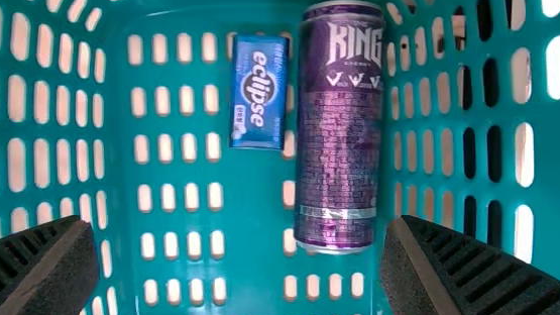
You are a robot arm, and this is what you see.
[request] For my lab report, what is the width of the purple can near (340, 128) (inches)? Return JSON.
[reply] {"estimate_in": 2.1}
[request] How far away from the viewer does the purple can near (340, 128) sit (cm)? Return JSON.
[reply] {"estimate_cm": 24.7}
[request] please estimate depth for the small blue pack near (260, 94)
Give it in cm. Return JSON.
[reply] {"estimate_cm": 27.3}
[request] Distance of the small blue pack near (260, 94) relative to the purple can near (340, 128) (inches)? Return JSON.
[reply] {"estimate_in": 2.5}
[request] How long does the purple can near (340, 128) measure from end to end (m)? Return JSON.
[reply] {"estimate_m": 0.157}
